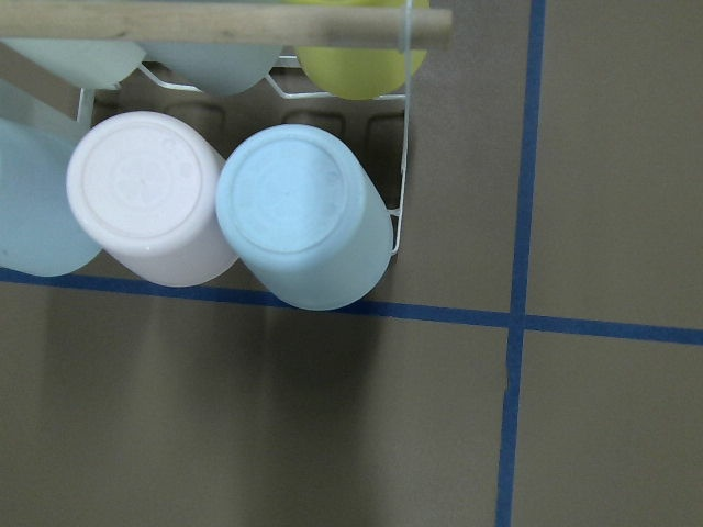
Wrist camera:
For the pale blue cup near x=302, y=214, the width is 56 millimeters.
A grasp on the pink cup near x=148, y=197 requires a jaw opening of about 54 millimeters.
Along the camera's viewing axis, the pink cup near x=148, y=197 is 192 millimeters out.
